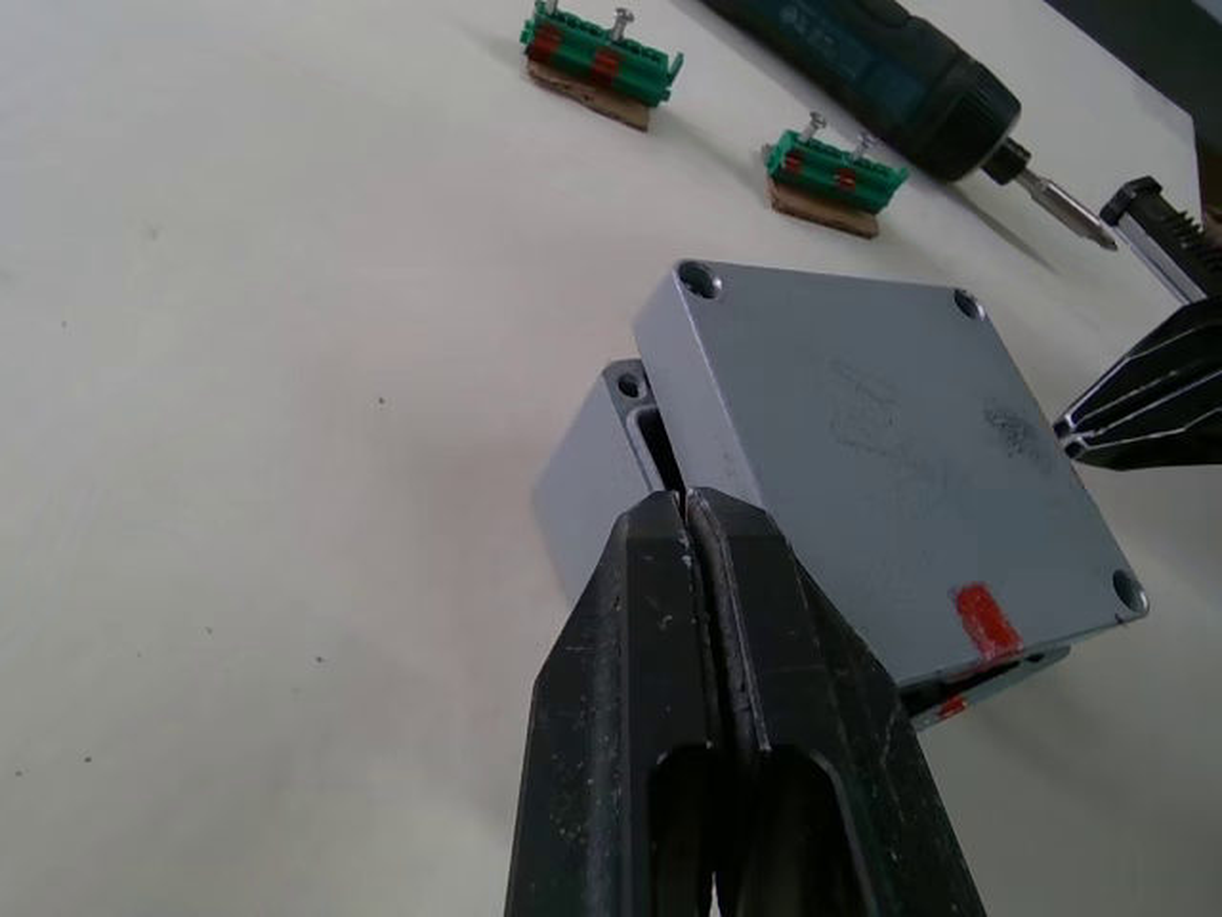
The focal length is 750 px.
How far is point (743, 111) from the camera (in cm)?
27.2
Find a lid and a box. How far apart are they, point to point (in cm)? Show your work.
Lid: at (879, 469), depth ≈ 11.3 cm
Box: at (596, 469), depth ≈ 12.4 cm
Difference across the image ≈ 4.3 cm
Depth difference = 12.4 − 11.3 = 1.1 cm
Total distance = √(difference across the image² + depth difference²) = √(4.3² + 1.1²) = 4.4 cm
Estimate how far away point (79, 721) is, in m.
0.109
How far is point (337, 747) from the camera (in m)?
0.120
